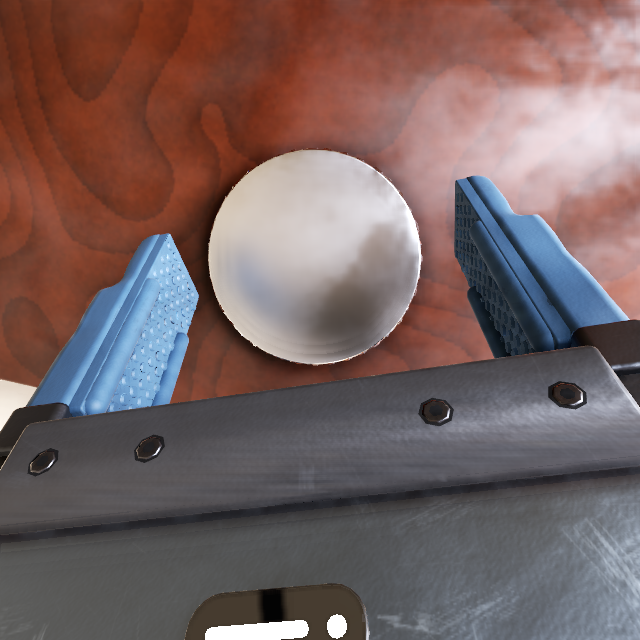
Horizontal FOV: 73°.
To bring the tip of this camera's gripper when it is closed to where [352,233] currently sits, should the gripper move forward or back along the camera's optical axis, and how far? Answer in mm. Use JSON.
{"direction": "forward", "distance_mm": 27}

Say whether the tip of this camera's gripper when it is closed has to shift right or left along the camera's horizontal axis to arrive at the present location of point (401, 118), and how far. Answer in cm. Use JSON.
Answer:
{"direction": "right", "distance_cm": 3.6}

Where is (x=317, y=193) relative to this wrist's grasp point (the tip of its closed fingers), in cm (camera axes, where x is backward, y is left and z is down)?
(-2.5, -0.1, -2.5)

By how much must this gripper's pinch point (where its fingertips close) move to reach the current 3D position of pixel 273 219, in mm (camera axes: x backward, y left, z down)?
(-29, 18, -15)

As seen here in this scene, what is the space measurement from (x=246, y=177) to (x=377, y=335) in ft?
0.28

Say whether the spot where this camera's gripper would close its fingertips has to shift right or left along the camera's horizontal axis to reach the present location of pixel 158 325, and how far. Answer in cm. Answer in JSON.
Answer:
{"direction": "left", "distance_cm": 4.6}

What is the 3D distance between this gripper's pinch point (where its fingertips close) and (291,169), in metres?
0.04

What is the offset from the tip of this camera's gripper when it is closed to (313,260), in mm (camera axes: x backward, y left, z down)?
(-30, 1, 2)

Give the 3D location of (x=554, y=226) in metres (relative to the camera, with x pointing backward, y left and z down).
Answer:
(-0.183, -0.099, -0.039)

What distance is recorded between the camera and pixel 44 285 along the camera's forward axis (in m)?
0.20

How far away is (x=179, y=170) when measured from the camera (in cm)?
19.1

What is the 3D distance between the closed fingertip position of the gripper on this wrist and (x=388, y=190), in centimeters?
4.5

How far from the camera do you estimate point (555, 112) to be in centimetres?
17.6

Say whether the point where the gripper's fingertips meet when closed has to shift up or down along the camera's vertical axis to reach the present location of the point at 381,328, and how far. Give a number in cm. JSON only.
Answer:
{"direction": "down", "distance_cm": 3.0}

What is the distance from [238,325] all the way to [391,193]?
8.5 centimetres

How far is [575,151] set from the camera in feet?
0.58

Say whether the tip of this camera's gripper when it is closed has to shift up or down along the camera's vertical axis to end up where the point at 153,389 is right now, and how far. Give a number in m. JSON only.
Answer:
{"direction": "down", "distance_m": 0.046}

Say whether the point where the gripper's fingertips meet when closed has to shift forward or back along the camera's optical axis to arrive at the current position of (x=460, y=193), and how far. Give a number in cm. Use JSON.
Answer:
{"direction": "back", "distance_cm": 2.0}

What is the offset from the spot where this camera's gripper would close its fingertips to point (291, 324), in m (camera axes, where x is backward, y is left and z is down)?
(-0.035, 0.011, 0.029)

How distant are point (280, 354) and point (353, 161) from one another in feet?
0.28
